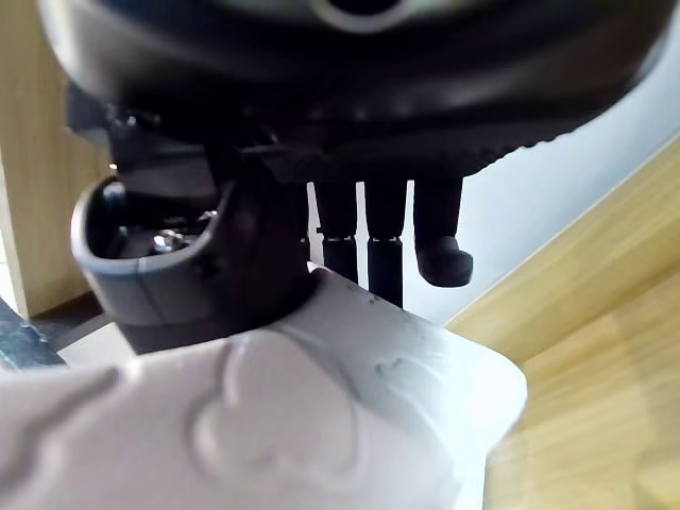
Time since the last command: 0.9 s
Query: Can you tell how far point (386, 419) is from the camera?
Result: approximately 2.6 inches
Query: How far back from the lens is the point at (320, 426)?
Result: approximately 2.4 inches
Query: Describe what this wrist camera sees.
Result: A black robotic hand with several dark fingers fills the upper part of the view. Below it is a pale, smooth object with raised curved patterns on its surface. Light wood-coloured surfaces and a pale bluish-white area are visible around them.
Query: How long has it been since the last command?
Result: It has been 0.9 s since the last command.
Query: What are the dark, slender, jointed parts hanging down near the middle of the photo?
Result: They are the fingers of a black robotic hand.
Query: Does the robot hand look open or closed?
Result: The hand looks open, with its visible fingers extended rather than curled into a fist.
